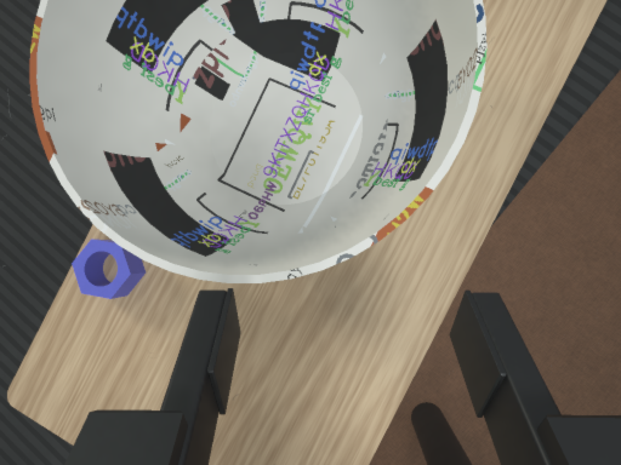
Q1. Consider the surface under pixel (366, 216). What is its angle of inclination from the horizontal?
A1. about 65 deg

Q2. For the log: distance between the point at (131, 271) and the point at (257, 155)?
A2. about 4.7 inches

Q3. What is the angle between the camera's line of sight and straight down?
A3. about 7 deg

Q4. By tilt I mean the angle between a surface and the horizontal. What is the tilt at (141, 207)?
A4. about 78 deg

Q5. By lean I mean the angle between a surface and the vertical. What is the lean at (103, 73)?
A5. about 11 deg

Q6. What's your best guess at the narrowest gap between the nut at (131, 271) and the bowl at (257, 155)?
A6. about 2.1 inches

